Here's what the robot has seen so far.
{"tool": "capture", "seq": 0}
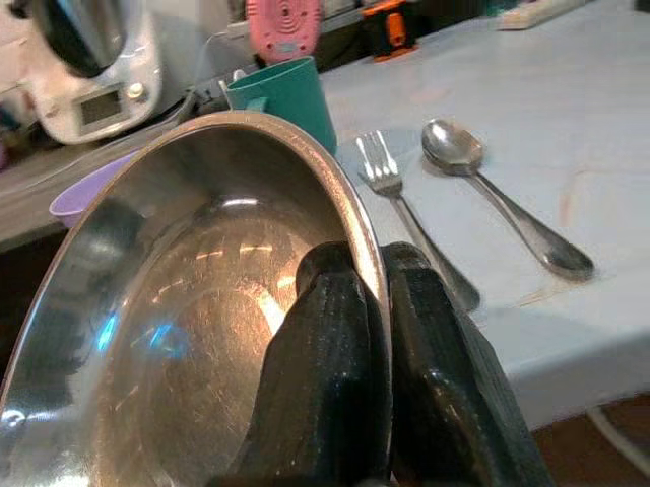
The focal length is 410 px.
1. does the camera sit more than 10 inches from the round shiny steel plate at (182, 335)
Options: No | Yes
No
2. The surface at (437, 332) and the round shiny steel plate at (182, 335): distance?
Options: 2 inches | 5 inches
5 inches
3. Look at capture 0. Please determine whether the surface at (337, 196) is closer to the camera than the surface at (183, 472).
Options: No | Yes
Yes
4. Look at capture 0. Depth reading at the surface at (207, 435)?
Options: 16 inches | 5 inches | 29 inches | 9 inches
5 inches
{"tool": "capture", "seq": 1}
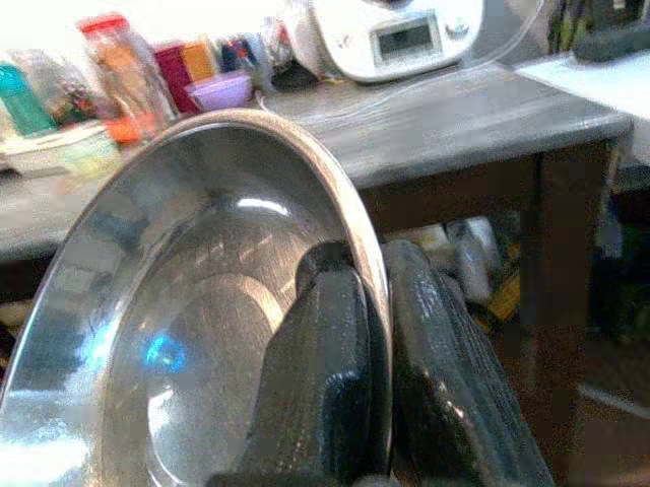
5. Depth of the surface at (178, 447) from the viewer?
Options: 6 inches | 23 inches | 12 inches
6 inches
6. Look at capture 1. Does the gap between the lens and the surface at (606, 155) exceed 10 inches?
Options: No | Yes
Yes
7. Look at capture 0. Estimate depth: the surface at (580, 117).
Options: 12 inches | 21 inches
12 inches
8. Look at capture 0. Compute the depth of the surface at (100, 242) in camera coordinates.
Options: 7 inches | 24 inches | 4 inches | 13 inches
7 inches
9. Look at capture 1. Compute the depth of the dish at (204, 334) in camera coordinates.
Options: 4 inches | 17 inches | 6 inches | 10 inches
6 inches
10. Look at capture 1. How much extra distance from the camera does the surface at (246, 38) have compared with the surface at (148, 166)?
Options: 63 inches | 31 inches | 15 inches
31 inches
